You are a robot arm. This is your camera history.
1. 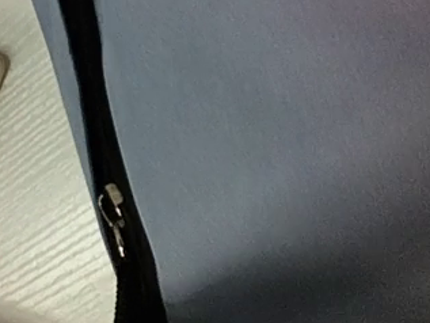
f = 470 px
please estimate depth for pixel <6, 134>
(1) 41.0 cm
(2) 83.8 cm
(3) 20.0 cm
3
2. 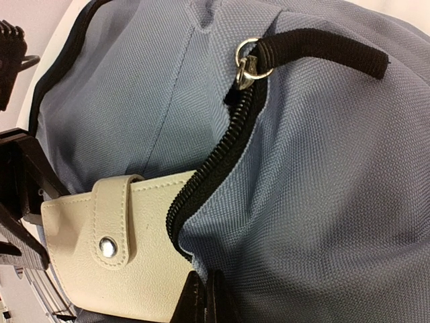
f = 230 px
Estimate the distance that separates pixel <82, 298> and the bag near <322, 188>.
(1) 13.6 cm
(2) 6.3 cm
1
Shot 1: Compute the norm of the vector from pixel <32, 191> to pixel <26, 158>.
1.6 cm.
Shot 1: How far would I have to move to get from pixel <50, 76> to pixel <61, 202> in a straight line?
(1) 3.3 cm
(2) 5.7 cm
2
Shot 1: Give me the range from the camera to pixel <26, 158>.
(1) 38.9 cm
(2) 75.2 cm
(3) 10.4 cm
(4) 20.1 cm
4
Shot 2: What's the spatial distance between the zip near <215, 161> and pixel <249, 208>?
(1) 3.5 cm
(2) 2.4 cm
2
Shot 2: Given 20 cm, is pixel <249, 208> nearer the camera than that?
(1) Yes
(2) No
1
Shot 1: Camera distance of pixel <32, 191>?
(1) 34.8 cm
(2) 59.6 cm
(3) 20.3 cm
3
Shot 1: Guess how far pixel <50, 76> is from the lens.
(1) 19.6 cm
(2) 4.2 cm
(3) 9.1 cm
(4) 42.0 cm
1
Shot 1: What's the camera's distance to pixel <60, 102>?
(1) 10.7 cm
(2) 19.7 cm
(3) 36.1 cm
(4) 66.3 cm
2
